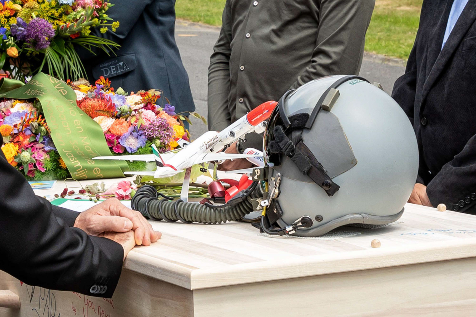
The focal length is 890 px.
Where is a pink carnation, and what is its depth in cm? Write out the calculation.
Position in the image: (121, 190)
Endpoints: (102, 194), (136, 187)
Size in the image = √((136 - 102)² + (194 - 187)²) = 35 px
True size ≈ 7.3 cm
Distance from the camera = focal length · true size / size in the image = 890 · 7.3 / 35 = 185.6 cm
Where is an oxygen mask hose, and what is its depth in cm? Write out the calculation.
Position in the image: (193, 209)
Endpoints: (131, 207), (251, 206)
Size in the image = √((251 - 131)² + (207 - 206)²) = 120 px
True size ≈ 21.3 cm
Distance from the camera = focal length · true size / size in the image = 890 · 21.3 / 120 = 158.0 cm
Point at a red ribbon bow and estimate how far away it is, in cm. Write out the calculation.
Position in the image: (231, 190)
Endpoints: (208, 192), (252, 182)
Size in the image = √((252 - 208)² + (192 - 182)²) = 45 px
True size ≈ 8.6 cm
Distance from the camera = focal length · true size / size in the image = 890 · 8.6 / 45 = 170.1 cm
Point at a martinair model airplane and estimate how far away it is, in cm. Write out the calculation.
Position in the image: (203, 145)
Endpoints: (127, 174), (276, 104)
Size in the image = √((276 - 127)² + (174 - 104)²) = 165 px
True size ≈ 31.3 cm
Distance from the camera = focal length · true size / size in the image = 890 · 31.3 / 165 = 168.8 cm
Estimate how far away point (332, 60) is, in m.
2.097
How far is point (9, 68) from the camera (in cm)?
216.2
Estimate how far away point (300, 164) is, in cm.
141.6
